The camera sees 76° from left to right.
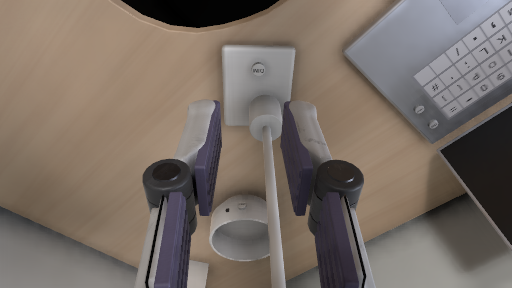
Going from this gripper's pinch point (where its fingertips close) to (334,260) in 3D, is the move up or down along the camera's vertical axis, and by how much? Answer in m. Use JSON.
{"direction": "down", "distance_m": 0.029}

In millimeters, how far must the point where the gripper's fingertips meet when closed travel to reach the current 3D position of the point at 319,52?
285

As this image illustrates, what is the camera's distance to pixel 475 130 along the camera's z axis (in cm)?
43.3

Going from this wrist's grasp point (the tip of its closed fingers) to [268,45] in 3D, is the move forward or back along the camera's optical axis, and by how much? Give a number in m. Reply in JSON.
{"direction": "forward", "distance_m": 0.243}

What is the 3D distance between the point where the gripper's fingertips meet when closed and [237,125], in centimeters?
30.4

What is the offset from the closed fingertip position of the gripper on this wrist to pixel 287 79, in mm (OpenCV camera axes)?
(40, -78, 260)

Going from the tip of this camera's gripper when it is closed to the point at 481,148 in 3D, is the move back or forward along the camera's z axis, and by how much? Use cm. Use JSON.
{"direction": "forward", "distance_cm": 28.3}

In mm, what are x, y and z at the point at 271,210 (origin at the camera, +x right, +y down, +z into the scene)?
(13, 57, 283)

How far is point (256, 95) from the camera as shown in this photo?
40.9cm

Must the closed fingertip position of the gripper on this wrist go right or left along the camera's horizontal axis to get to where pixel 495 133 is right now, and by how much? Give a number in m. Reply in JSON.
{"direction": "right", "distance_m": 0.303}

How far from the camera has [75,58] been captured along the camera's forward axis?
387 millimetres

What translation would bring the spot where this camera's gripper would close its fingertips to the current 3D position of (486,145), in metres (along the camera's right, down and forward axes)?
(0.294, 0.002, 0.280)

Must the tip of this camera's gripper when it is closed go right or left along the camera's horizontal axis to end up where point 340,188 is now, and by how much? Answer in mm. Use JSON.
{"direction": "right", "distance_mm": 27}

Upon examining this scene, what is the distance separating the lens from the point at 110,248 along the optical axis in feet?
2.036

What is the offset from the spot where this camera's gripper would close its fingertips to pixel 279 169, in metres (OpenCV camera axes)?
(0.038, 0.039, 0.368)

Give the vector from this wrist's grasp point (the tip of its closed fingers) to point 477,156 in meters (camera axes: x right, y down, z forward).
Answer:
(0.284, 0.016, 0.283)

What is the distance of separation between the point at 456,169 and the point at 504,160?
0.052m

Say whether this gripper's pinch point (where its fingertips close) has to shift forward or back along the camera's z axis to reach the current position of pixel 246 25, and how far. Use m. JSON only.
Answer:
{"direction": "forward", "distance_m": 0.231}

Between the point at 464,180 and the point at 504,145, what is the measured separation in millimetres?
61

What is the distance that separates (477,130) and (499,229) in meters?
0.129
